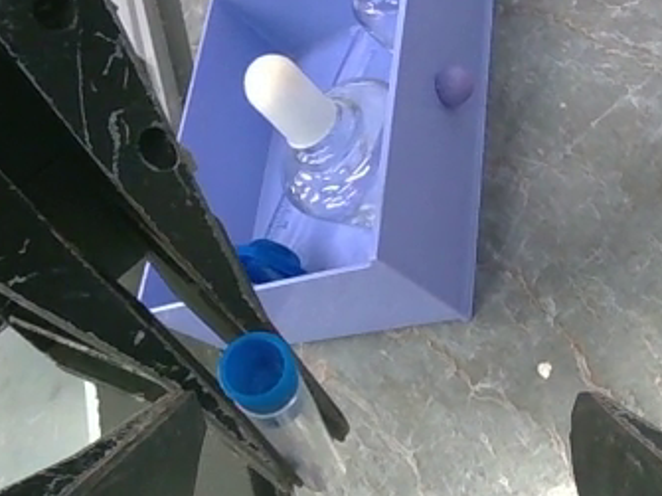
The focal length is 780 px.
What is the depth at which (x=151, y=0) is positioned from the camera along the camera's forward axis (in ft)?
2.548

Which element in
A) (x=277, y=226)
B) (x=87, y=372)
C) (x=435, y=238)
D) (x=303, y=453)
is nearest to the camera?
(x=303, y=453)

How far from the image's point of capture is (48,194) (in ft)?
0.605

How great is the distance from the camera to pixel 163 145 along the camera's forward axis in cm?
16.8

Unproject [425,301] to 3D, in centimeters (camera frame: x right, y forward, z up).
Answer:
(4.4, 35.0, -2.5)

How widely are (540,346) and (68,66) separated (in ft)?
0.793

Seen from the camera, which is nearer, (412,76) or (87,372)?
(87,372)

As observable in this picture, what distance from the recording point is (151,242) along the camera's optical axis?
0.600 ft

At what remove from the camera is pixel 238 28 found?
519 mm

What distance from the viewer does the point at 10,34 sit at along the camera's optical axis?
145 millimetres

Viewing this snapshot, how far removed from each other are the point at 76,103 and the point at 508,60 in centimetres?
30.9

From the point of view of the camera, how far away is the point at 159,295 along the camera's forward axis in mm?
417

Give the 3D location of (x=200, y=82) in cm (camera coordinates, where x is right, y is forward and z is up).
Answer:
(-7.8, 48.5, 9.9)

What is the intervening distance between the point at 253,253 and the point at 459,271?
0.113 metres

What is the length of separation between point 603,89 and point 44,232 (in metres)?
0.292

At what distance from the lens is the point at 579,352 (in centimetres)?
31.8

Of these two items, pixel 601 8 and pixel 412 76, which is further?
pixel 601 8

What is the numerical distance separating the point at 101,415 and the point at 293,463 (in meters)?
0.390

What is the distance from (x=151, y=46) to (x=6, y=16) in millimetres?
592

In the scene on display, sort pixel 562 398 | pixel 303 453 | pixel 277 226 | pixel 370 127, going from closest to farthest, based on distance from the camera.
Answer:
pixel 303 453
pixel 562 398
pixel 370 127
pixel 277 226

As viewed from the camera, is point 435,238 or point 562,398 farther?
point 435,238

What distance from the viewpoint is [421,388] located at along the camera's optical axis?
0.365 meters

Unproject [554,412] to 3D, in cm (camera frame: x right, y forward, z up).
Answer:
(9.4, 31.5, -6.9)
